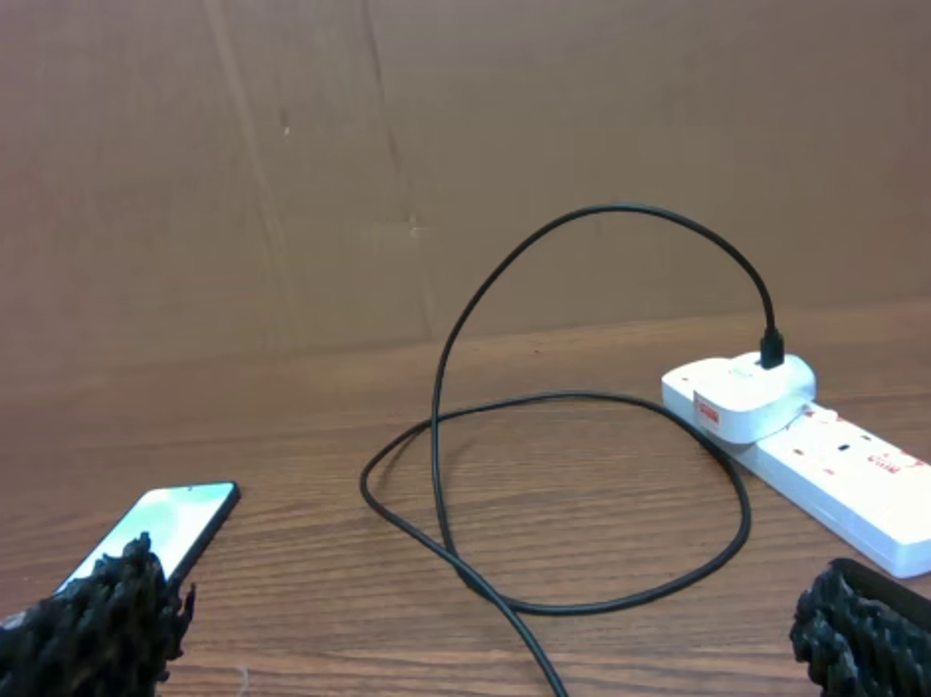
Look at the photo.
end effector lateral offset to the phone:
22.4 centimetres to the left
the phone forward distance from tips along the gripper's axis:
27.8 centimetres
